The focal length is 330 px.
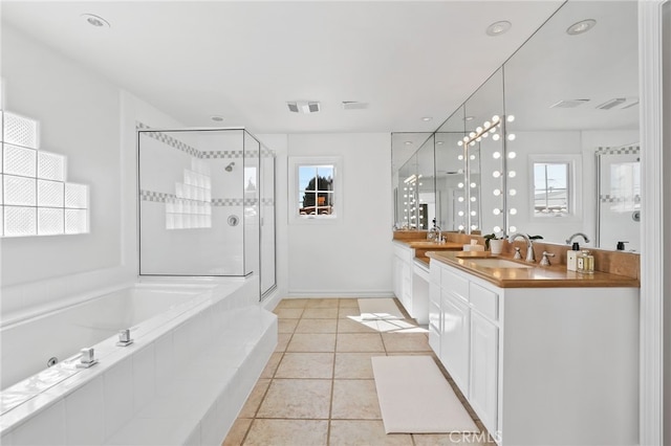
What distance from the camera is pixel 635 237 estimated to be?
5.11 feet

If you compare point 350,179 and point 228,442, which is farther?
point 350,179

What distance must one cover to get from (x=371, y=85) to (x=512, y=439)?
2.84m

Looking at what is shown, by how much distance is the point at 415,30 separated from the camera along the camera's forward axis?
224 centimetres

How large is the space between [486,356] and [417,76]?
235 cm

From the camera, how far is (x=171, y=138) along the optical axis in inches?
148

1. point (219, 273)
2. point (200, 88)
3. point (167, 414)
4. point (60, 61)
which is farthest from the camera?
point (219, 273)

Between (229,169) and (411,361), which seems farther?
(229,169)

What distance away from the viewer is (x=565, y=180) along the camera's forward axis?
2.02m

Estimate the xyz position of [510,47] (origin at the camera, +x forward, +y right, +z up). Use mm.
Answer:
(2455, 1285, 1293)

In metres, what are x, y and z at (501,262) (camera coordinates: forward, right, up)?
(2.52, 1.25, -0.30)

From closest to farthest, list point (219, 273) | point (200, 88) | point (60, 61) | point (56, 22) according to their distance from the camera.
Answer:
point (56, 22) → point (60, 61) → point (200, 88) → point (219, 273)

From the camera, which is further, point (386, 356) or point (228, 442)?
point (386, 356)

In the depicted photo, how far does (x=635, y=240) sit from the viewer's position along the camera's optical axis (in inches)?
61.4

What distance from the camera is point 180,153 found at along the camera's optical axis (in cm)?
398

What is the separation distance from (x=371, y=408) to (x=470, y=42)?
101 inches

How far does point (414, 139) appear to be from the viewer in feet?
15.9

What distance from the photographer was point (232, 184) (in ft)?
13.6

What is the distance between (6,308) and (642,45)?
3.74m

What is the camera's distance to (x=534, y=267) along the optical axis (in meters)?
2.08

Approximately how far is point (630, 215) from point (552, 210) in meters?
0.55

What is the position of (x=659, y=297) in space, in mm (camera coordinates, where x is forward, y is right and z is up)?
(1403, 1366, -315)

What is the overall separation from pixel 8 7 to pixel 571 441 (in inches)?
150
